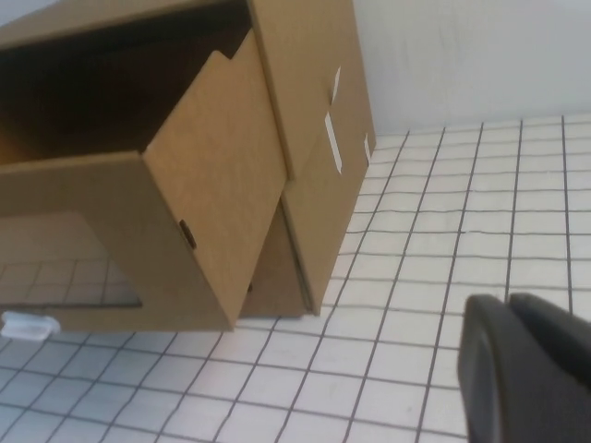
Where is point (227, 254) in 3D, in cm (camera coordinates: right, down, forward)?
(-3.4, 1.5, 31.3)

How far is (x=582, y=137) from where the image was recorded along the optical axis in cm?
63.9

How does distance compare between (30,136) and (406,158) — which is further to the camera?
(406,158)

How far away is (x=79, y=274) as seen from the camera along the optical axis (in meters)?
0.317

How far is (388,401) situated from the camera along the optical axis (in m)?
0.401

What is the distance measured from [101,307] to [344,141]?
13.34 inches

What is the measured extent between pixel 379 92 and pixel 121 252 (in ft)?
1.722

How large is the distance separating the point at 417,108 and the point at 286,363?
419mm

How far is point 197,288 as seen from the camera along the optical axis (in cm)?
29.5

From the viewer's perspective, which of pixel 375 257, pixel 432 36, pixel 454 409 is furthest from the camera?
pixel 432 36

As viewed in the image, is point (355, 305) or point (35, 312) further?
point (355, 305)

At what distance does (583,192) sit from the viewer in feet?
1.805

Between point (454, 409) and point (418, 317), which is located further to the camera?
point (418, 317)

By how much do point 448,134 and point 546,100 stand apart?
11.9 cm

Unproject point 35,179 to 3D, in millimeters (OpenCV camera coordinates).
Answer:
(-118, -23, 263)

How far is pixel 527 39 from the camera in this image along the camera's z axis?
642mm

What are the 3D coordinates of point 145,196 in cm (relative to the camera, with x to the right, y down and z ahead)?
(-6.5, -1.4, 25.5)

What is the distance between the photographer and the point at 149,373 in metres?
0.491

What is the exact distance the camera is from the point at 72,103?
556 millimetres

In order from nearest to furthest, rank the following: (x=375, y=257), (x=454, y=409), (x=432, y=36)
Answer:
(x=454, y=409) < (x=375, y=257) < (x=432, y=36)

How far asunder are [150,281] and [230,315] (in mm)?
48

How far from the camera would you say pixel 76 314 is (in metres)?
0.339

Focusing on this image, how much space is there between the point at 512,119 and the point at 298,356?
442 mm
